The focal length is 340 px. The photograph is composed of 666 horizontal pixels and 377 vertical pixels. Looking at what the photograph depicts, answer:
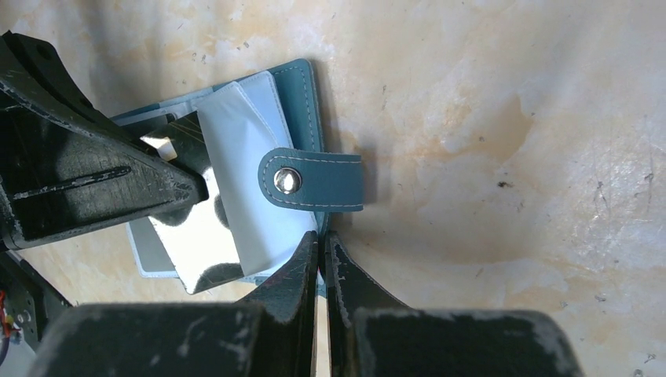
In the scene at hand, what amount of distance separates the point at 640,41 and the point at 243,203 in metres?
0.15

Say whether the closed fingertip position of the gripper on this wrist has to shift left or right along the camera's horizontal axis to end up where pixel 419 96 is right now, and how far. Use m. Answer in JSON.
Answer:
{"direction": "right", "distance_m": 0.035}

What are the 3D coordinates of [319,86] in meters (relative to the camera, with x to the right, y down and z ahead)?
(-0.006, -0.043, 0.139)

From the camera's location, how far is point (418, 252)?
135mm

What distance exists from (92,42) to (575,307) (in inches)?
11.04

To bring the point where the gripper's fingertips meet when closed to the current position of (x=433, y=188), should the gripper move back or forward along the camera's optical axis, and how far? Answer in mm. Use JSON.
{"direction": "back", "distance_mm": 23}

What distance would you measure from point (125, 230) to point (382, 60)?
0.716ft

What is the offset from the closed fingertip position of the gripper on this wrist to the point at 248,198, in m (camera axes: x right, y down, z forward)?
(-0.036, -0.017, 0.011)

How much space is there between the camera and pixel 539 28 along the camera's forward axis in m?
0.10

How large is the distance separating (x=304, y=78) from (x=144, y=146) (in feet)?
0.31

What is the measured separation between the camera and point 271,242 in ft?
0.53

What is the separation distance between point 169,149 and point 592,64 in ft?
0.57

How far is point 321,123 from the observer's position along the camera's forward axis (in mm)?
142

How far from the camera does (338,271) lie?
97 millimetres

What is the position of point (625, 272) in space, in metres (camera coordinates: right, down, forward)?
(0.090, 0.025, 0.103)

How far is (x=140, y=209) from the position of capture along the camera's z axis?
0.17 meters

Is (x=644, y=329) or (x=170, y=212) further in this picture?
(x=170, y=212)

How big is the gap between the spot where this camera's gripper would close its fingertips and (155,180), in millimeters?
88

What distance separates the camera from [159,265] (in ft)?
0.68

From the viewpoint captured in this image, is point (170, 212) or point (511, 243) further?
point (170, 212)

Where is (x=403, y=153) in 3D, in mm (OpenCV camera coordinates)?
(26, -14, 128)

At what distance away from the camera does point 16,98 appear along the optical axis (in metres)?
0.14

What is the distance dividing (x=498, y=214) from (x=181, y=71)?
0.16m

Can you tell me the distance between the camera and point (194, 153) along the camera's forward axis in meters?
0.17

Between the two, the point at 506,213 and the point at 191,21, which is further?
the point at 191,21
